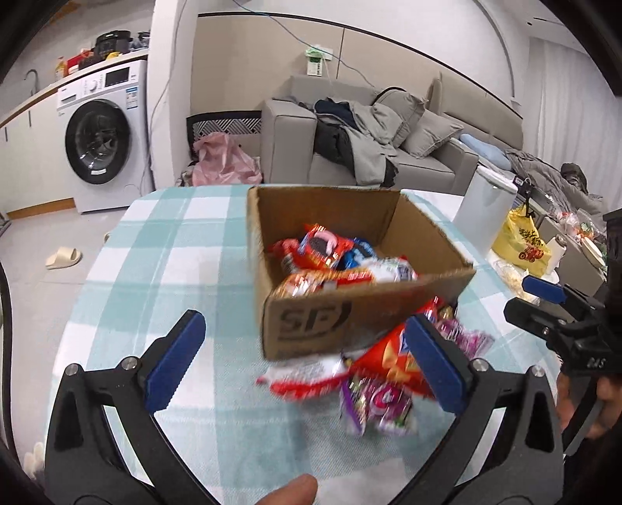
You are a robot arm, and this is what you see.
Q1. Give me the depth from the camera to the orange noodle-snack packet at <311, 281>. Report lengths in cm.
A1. 18 centimetres.

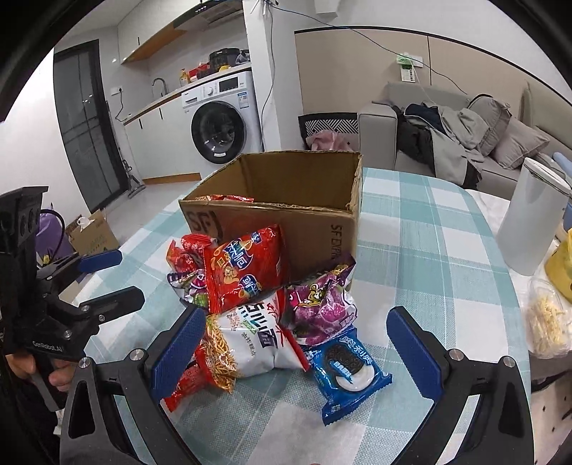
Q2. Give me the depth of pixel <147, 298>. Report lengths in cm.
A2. 26 centimetres.

